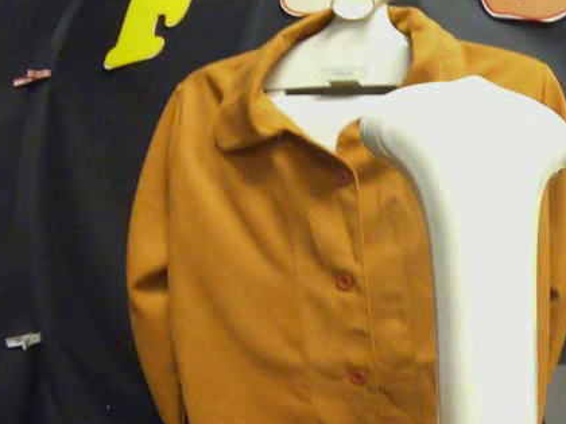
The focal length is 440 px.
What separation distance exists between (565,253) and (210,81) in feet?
1.29

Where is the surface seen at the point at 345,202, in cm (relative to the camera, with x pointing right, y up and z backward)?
(5.2, 0.9, -36.9)

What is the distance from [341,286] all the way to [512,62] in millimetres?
281

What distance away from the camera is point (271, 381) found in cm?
38.6

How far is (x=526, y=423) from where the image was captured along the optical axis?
0.292ft

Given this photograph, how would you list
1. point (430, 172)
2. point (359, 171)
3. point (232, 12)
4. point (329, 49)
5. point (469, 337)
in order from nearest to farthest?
point (469, 337)
point (430, 172)
point (359, 171)
point (329, 49)
point (232, 12)

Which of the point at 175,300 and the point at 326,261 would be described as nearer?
the point at 326,261

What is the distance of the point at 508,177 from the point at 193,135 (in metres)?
0.36

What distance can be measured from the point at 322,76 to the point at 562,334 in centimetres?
35.8

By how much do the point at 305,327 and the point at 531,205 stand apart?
0.30m

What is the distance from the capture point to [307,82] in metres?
0.40

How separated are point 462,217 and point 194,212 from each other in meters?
0.33

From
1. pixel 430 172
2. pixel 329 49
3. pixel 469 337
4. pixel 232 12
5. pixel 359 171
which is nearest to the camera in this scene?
pixel 469 337

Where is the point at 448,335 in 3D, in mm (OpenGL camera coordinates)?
(42, -38, -106)

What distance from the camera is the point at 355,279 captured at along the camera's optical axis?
0.36 m

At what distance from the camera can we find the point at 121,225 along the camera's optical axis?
2.928 feet

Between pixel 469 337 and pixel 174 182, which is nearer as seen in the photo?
pixel 469 337

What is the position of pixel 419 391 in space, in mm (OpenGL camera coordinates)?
(107, -176, -337)

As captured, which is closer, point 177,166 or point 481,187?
point 481,187

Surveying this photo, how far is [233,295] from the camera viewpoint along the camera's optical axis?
1.311 ft

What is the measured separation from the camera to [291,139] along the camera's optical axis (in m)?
0.38

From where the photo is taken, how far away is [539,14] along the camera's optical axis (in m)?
0.67

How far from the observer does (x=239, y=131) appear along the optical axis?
398mm
